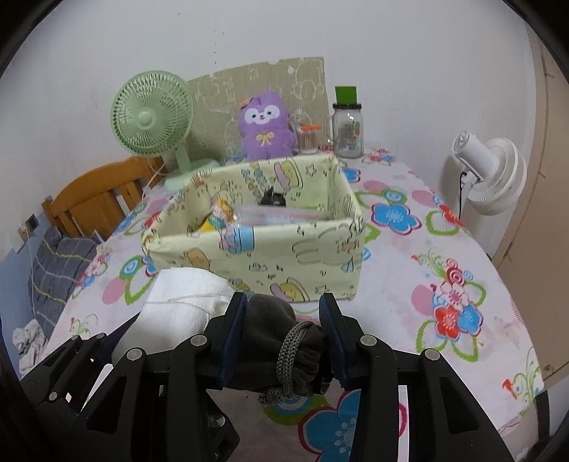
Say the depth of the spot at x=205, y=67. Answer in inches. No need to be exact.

17 inches.

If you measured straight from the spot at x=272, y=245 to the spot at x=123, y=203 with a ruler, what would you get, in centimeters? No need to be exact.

88 centimeters.

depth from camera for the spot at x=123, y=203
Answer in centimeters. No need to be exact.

72 centimeters.

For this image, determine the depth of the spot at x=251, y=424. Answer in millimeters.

129 millimeters.

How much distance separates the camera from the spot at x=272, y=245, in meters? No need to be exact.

0.16 meters.

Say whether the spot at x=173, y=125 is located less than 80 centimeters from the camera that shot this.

Yes.

